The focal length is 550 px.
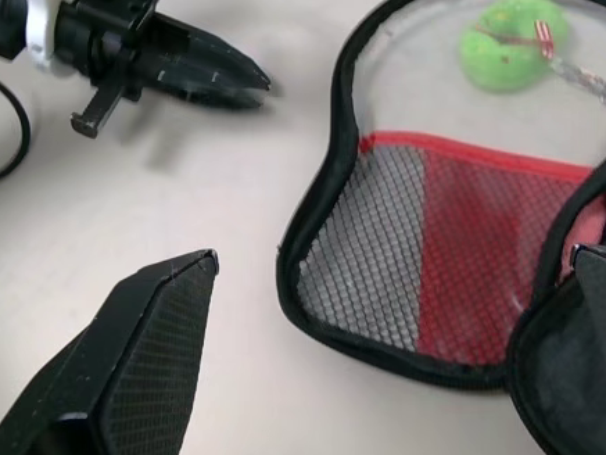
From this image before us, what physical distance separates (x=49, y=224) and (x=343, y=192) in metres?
0.170

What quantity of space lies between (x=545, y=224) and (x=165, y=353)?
214 mm

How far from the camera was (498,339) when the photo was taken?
0.222 meters

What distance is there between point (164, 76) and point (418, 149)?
0.148 meters

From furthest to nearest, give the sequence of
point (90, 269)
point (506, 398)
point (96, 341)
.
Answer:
point (90, 269) > point (506, 398) > point (96, 341)

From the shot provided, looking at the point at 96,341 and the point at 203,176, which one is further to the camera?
the point at 203,176

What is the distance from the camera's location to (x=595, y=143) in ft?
0.891

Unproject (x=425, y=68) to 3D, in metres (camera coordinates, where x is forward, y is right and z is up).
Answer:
(0.323, 0.074, 0.096)

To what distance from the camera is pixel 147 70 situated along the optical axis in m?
0.309

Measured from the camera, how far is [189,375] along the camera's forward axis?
9.1 cm

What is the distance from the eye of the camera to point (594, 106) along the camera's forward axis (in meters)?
0.286

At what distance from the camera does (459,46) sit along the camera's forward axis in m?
0.328

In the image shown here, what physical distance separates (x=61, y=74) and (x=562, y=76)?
28.8 cm

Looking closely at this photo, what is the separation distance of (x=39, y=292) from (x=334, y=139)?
0.175m

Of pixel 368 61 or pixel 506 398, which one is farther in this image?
pixel 368 61

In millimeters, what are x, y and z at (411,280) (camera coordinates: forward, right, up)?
(244, 49, -24)

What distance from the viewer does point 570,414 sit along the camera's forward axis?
197 mm

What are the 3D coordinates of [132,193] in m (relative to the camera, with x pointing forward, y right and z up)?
(0.316, -0.096, 0.019)

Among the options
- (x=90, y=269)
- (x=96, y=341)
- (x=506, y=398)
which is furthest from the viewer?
(x=90, y=269)

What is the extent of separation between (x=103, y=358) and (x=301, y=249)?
7.59 inches

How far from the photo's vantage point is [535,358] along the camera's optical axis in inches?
8.23

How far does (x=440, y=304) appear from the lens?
0.235m
